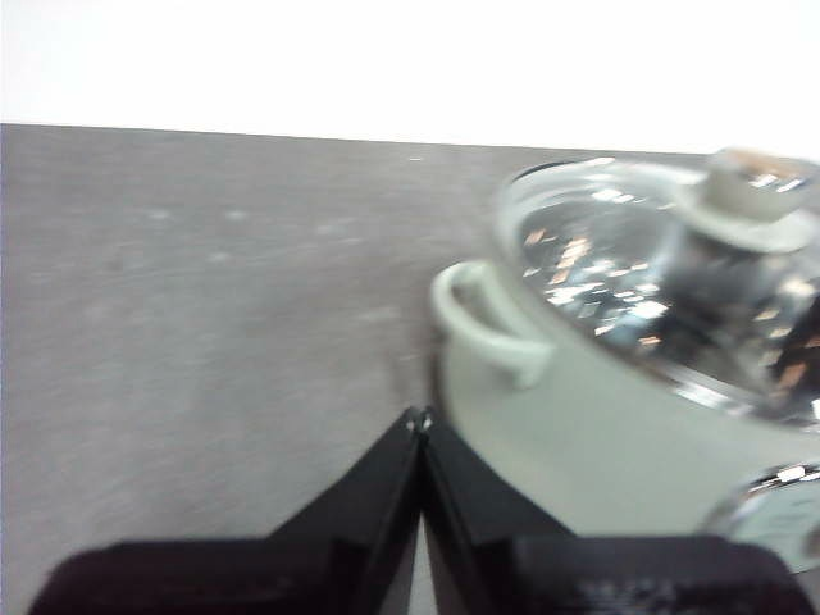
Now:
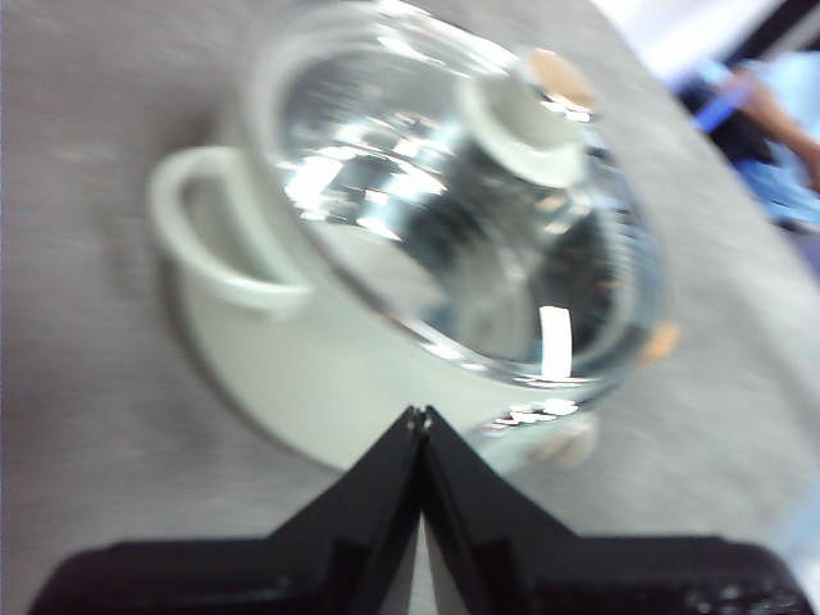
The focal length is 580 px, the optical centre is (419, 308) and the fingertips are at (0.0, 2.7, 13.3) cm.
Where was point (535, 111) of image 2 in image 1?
[745, 191]
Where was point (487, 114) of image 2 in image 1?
[701, 206]
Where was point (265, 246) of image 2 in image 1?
[513, 320]
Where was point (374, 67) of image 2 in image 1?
[591, 212]
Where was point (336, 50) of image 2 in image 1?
[558, 203]
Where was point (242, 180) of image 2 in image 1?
[494, 279]
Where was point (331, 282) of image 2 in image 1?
[571, 337]
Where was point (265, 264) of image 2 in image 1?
[514, 333]
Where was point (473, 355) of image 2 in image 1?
[735, 391]
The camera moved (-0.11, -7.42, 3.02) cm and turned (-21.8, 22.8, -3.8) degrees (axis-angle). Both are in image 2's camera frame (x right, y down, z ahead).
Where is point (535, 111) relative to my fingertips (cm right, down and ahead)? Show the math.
Same point in image 1: (745, 191)
Lens distortion: small
Corrected for the turn = (745, 191) rotated by (21.8, -22.8, 3.8) degrees = (523, -21)
Disparity in y = -21 - 111 = -132 px
Pixels from centre = -21 - 308 = -329 px
Depth = (focal length × move down - pixels from centre × move ahead) / disparity = (580 × (-7.42) - (-329) × 3.02) / (-132) = (-4303.6 - (-993.58)) / (-132) = -3310.02 / (-132) = 25.1 cm
Right of the camera = (x - centre x) × depth / focal length = (535 - 419) × 25.1 / 580 = 5.0 cm
Down from the camera = (y - centre y) × depth / focal length = (111 - 308) × 25.1 / 580 = -8.5 cm
From the fingertips = (right, down, depth) - fingertips = (5.0, -8.5, 25.1) - (0.0, 2.7, 13.3) = (5.0, -11.2, 11.8) cm
Would closing now pinch that exact spot? no
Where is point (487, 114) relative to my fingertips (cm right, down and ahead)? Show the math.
Same point in image 1: (701, 206)
Lens distortion: small
Corrected for the turn = (701, 206) rotated by (21.8, -22.8, 3.8) degrees = (482, -13)
Disparity in y = -13 - 114 = -127 px
Pixels from centre = -13 - 308 = -321 px
Depth = (focal length × move down - pixels from centre × move ahead) / disparity = (580 × (-7.42) - (-321) × 3.02) / (-127) = (-4303.6 - (-969.42)) / (-127) = -3334.18 / (-127) = 26.3 cm
Right of the camera = (x - centre x) × depth / focal length = (487 - 419) × 26.3 / 580 = 3.1 cm
Down from the camera = (y - centre y) × depth / focal length = (114 - 308) × 26.3 / 580 = -8.8 cm
From the fingertips = (right, down, depth) - fingertips = (3.1, -8.8, 26.3) - (0.0, 2.7, 13.3) = (3.1, -11.5, 13.0) cm
Would closing now pinch that exact spot? no
